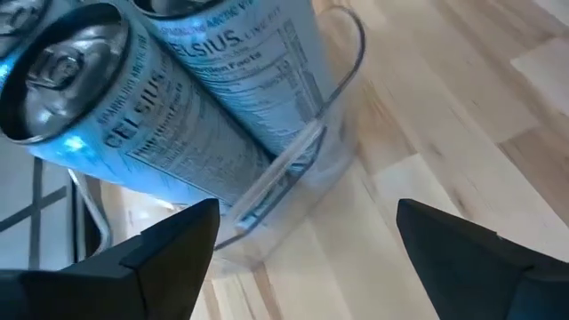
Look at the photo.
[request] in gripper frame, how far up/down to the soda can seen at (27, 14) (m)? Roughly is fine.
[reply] Up 0.07 metres.
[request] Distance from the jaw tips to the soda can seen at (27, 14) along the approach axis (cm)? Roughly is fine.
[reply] 2 centimetres.
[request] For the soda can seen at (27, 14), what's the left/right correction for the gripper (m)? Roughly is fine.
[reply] Left 0.10 metres.
